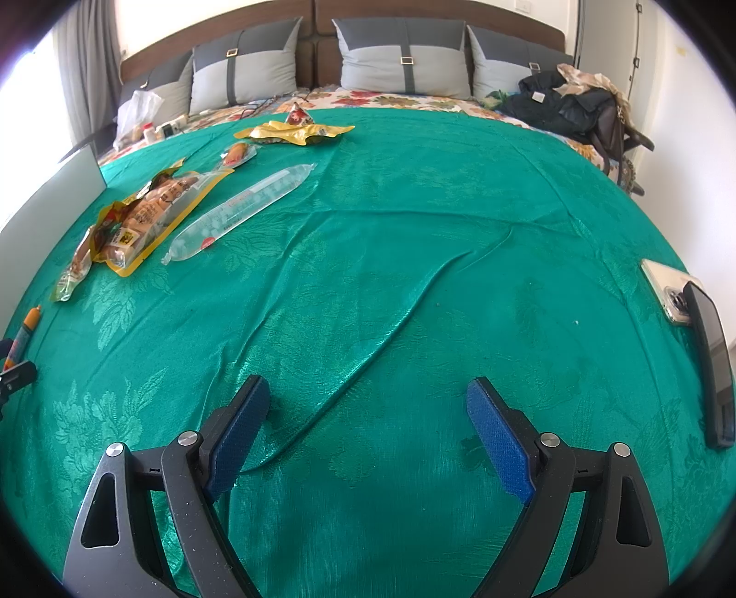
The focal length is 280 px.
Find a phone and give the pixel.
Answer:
[669, 289]

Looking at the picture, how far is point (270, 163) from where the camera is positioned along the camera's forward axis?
26.8 centimetres

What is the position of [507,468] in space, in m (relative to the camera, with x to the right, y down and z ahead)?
(0.044, 0.050, 0.067)

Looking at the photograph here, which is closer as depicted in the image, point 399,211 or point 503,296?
point 503,296

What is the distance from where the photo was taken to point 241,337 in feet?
0.437

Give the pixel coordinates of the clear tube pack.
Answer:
[239,212]

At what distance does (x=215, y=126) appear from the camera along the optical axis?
44.1 cm

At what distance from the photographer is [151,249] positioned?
0.182m

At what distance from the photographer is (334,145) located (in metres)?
0.292

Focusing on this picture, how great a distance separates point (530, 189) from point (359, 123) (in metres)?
0.260

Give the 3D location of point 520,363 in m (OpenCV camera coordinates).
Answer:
(0.076, 0.029, 0.121)

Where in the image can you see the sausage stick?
(25, 333)

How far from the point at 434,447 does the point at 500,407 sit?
0.032m

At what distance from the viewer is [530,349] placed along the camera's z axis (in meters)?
0.126

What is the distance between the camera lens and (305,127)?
0.290 metres

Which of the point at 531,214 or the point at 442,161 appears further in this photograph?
the point at 442,161

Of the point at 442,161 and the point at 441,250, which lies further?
the point at 442,161

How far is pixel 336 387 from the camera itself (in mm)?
117

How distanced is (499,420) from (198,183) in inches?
11.06

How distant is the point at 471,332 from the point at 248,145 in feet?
1.019
